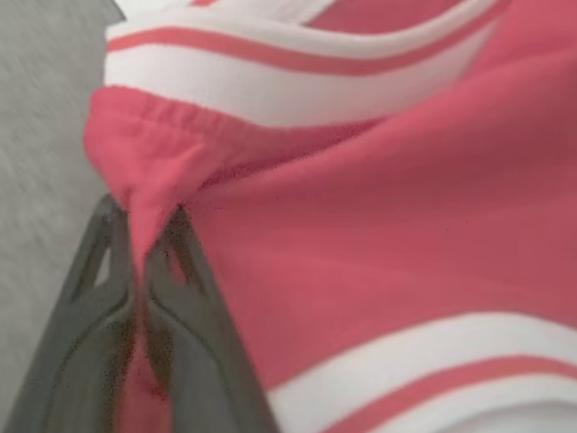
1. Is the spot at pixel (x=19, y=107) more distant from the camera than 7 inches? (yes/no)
no
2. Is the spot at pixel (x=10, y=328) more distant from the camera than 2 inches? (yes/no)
yes
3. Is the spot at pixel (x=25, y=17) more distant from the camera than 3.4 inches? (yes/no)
yes
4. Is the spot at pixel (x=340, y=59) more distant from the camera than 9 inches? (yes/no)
no
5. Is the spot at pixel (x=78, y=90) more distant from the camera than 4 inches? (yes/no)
yes
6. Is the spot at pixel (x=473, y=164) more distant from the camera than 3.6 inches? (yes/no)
yes
